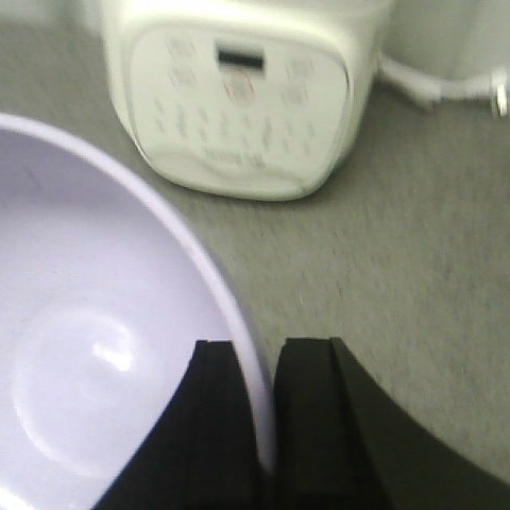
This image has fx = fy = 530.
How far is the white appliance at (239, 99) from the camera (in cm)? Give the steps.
Real size ≈ 18.1 cm
Endpoints: (113, 99), (366, 99)
Size in pixels = 366 − 113 = 253 px
Depth = focal length × real size / size in pixels = 530 × 18.1 / 253 = 37.9 cm
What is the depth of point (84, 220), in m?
0.142
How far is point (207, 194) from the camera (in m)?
0.453
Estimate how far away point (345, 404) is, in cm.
8.8
